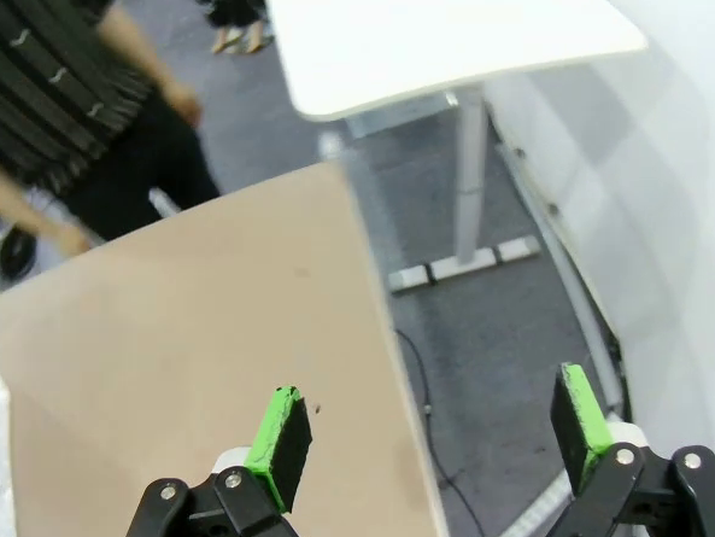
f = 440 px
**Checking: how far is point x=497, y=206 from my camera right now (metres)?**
Approx. 1.516 m

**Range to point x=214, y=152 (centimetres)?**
Approx. 175.3 cm

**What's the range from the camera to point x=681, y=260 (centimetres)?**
Approx. 66.4 cm

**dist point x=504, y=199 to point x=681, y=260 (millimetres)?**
Approx. 895 mm

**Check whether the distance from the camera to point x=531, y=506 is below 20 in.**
No

